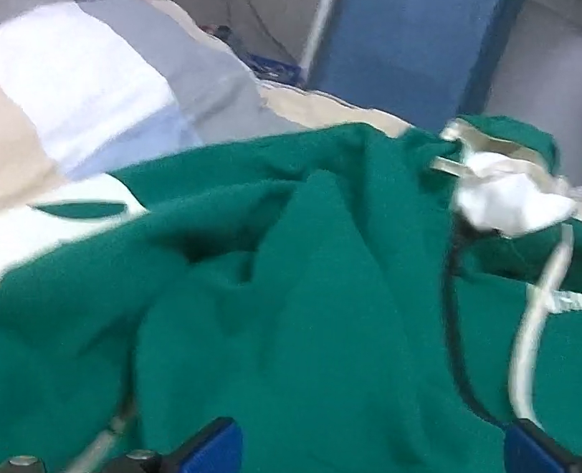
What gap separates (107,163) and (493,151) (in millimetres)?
444

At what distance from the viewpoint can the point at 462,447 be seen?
235 mm

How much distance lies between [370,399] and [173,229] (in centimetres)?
15.6

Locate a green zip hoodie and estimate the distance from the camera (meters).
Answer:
[304,312], 0.298 meters

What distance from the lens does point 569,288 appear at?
1.476 ft

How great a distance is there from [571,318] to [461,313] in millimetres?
96

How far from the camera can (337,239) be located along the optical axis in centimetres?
34.4

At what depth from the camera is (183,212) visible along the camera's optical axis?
33.5 cm

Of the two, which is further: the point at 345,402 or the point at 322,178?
the point at 322,178

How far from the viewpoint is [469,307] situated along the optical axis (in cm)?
43.6

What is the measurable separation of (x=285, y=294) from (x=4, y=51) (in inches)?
14.79

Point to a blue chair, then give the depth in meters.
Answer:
(412,26), 1.297 meters

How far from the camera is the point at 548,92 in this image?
6.978ft

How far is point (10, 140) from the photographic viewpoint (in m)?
0.406

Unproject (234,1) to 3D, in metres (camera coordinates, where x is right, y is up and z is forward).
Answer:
(-0.172, 0.641, 1.363)

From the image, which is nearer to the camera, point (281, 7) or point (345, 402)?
point (345, 402)

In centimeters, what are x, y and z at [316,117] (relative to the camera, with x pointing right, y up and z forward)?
(3.2, 16.3, 72.4)

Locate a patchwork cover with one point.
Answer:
(39,69)

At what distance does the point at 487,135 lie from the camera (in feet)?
2.062
